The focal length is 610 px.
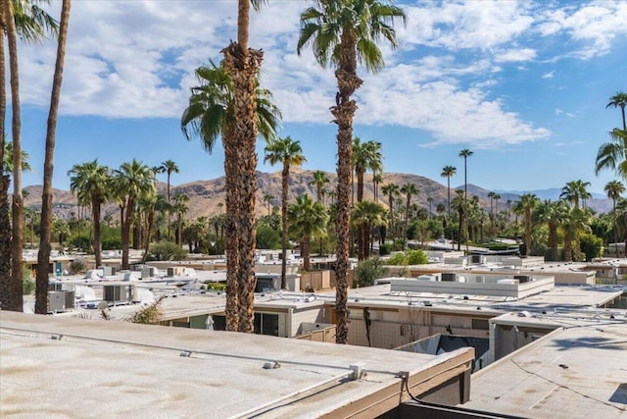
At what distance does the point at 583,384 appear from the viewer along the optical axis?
12.3 m

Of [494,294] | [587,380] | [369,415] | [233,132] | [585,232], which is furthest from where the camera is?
[585,232]

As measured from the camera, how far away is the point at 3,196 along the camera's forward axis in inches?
724

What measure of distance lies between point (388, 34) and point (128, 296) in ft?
46.6

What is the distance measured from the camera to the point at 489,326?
20.6 metres

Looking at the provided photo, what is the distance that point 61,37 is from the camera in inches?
753

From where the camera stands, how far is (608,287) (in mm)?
32250

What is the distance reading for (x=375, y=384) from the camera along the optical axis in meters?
6.24

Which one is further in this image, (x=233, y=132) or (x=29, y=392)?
(x=233, y=132)

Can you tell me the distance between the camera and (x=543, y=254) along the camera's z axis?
230 ft

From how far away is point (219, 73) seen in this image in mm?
20594

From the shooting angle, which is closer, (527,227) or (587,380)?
(587,380)

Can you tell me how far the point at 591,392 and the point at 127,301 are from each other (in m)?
17.9

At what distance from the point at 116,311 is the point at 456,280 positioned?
16651mm

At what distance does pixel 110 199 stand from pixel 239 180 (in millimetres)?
41820

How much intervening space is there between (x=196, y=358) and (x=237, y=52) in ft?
34.7

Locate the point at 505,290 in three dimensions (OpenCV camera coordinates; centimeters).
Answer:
(835, 355, 2667)

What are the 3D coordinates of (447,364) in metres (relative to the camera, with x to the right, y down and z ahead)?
(1.61, 1.87, 7.37)

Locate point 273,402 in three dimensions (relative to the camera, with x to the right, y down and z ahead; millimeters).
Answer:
(-361, 1755, 5562)

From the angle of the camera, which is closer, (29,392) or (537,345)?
(29,392)

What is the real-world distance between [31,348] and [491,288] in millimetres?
21945

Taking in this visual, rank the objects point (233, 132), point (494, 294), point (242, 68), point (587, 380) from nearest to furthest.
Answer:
point (587, 380) < point (242, 68) < point (233, 132) < point (494, 294)

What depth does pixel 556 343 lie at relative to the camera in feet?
54.6
